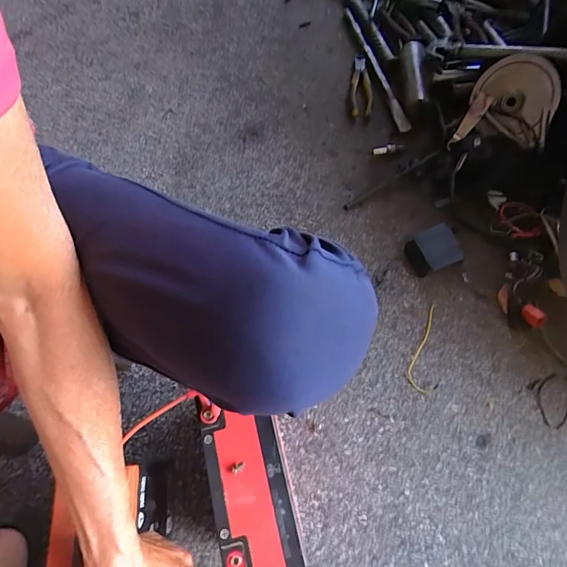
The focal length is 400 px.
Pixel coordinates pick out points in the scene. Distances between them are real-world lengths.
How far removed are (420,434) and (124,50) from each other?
3.215 feet

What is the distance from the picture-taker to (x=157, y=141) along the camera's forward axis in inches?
30.55

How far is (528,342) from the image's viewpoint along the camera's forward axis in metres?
0.617

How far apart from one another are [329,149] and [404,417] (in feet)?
1.590

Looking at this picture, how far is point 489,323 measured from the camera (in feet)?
2.063

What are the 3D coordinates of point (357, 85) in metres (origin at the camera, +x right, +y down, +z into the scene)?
(0.152, -0.410, 0.828)

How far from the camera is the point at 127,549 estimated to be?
29.2 cm

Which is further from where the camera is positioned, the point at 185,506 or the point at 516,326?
the point at 516,326

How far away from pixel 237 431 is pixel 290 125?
598 millimetres

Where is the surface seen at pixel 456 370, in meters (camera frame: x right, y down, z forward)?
(0.259, 0.130, 0.600)

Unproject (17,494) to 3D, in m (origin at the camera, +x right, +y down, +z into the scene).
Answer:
(-0.366, 0.290, 0.549)

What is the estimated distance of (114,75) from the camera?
0.860 meters

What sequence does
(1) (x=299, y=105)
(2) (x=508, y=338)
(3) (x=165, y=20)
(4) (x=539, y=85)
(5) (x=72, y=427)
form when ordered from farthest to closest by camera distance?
(3) (x=165, y=20)
(1) (x=299, y=105)
(4) (x=539, y=85)
(2) (x=508, y=338)
(5) (x=72, y=427)

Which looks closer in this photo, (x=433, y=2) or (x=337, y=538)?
(x=337, y=538)

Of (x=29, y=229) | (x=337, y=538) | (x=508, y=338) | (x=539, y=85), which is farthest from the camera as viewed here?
(x=539, y=85)

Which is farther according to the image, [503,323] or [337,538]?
[503,323]

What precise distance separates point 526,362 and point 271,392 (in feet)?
1.864

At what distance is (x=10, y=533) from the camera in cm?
47.7

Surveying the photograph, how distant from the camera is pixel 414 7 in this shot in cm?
98.7

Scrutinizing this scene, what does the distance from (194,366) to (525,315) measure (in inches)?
23.03

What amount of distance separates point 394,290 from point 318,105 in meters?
0.430

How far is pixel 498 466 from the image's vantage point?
0.555m

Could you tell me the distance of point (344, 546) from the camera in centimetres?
52.1
